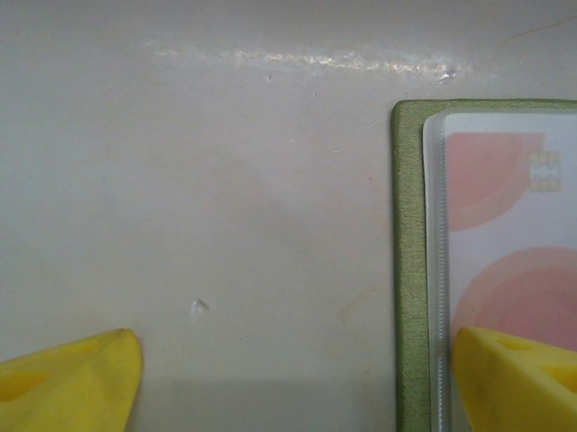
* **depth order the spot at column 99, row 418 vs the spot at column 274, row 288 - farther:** spot at column 274, row 288
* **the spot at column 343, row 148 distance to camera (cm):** 10.5
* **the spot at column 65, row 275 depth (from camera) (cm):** 9.7
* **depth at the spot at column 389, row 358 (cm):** 10.2
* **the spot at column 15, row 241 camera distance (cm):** 9.6
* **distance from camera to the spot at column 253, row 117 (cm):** 10.4
